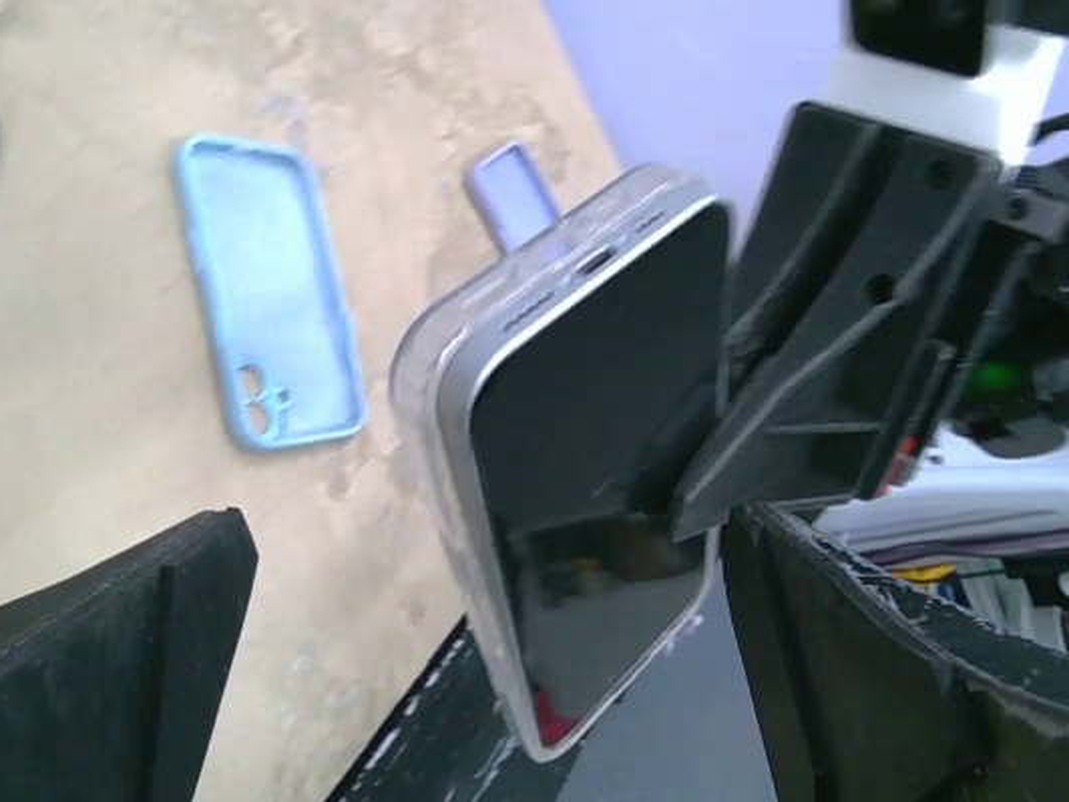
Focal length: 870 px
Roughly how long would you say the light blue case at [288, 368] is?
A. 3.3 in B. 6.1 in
B
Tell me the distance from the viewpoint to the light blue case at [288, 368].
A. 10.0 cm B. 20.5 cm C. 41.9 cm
C
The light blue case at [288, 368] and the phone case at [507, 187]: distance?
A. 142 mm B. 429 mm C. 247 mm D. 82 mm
C
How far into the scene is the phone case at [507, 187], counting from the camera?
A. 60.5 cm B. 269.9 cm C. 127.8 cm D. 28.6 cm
A
